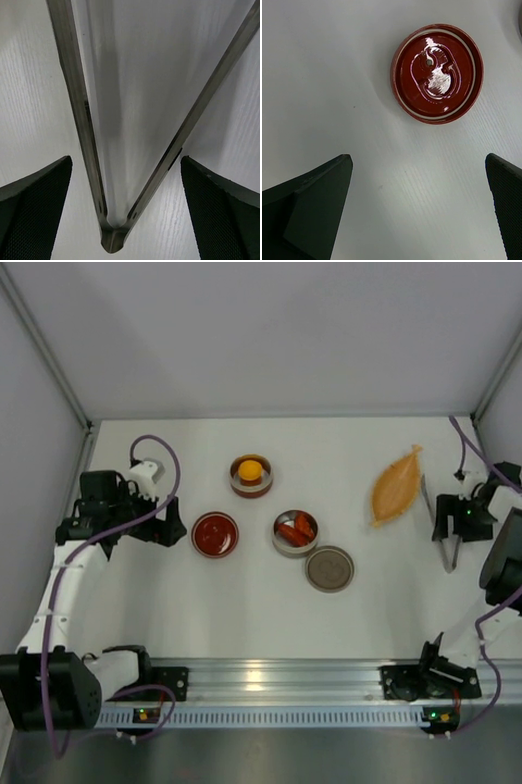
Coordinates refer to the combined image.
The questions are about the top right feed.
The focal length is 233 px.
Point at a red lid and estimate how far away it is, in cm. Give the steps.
Pixel: (437, 73)
Opposite edges: (437, 24), (437, 123)
Apparent size = 123 - 24 = 99 px
Real size ≈ 11.5 cm
Depth = focal length · real size / apparent size = 233 · 11.5 / 99 = 27.1 cm
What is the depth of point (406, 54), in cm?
26.5
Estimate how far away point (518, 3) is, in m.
0.321
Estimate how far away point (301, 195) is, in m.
0.088
